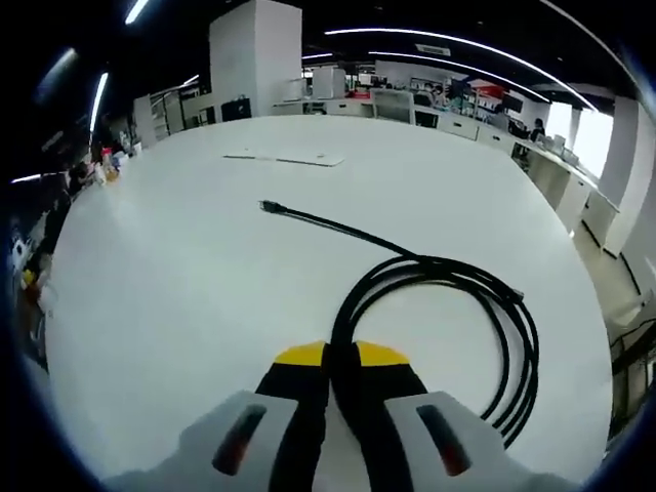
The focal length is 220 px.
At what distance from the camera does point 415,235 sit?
210 millimetres

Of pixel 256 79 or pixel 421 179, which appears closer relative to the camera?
pixel 421 179

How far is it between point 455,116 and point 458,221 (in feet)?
6.647

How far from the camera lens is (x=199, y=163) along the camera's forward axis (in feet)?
1.426

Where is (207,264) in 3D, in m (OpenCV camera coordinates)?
(-0.127, 0.014, 0.180)

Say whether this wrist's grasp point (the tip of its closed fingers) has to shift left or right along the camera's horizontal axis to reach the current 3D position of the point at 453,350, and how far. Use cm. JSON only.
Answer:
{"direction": "right", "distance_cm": 6.7}

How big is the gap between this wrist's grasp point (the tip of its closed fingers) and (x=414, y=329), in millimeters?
41

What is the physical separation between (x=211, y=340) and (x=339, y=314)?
0.096m

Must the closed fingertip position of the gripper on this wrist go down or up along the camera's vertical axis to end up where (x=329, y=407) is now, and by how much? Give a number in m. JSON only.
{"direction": "down", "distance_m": 0.036}

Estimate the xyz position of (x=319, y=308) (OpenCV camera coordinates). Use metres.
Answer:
(-0.015, 0.042, 0.151)

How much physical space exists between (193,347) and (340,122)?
0.828 m

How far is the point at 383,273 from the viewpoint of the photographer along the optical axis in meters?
0.170

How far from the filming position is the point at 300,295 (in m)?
0.158

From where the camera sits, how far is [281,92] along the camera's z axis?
243.7 cm

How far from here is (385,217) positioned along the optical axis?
0.232 meters

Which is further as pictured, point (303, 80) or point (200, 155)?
point (303, 80)

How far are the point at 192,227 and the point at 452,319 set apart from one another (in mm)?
296

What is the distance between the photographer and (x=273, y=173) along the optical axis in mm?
331

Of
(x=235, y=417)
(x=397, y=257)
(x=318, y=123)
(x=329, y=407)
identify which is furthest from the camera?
(x=318, y=123)

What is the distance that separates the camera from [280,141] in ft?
1.611

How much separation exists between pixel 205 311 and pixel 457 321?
0.640 ft

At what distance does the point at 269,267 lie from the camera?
17.9 centimetres

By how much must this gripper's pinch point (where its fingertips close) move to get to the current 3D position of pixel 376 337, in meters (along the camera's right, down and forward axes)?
(0.013, 0.002, 0.005)

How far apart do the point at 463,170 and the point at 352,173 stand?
24.3cm

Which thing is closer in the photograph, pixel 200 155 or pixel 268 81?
pixel 200 155

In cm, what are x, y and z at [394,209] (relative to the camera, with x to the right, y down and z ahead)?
(6.4, -4.8, 24.6)

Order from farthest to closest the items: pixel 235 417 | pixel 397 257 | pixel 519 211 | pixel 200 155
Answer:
pixel 200 155
pixel 519 211
pixel 397 257
pixel 235 417
